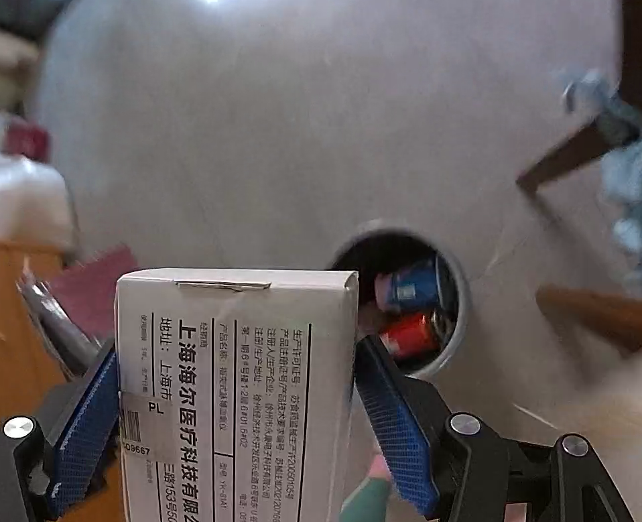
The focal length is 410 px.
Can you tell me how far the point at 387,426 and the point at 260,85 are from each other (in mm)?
993

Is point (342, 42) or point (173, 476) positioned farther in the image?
point (342, 42)

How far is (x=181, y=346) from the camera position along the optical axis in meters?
0.102

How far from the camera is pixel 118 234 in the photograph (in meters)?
1.153

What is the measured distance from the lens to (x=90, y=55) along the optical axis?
128.9 centimetres

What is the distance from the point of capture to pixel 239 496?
3.86 inches

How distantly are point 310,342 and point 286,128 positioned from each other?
2.919 ft

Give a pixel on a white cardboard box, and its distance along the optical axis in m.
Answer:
(236,409), 0.099 m

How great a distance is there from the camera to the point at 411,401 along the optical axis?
90mm

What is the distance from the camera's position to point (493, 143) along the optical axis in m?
0.737

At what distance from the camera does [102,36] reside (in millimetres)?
1263

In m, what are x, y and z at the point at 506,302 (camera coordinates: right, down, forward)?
(0.357, 0.080, 0.731)

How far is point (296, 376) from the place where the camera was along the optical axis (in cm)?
9.7

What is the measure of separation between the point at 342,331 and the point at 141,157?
3.938 feet

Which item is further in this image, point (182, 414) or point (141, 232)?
point (141, 232)

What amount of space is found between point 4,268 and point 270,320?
3.801 feet

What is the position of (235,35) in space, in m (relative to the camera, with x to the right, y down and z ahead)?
(-0.212, -0.616, 0.988)

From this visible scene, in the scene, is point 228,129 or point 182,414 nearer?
point 182,414
